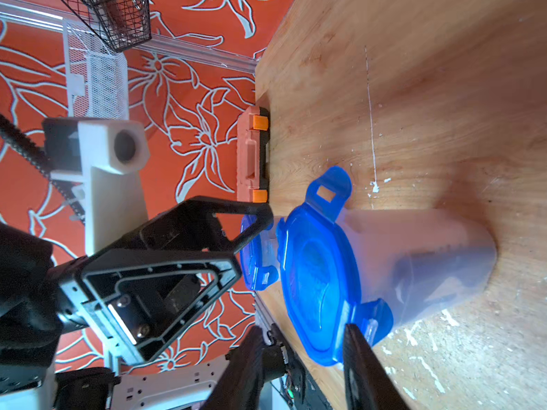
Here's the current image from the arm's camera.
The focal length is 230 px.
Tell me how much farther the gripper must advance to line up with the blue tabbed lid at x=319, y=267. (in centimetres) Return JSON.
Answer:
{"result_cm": 4}
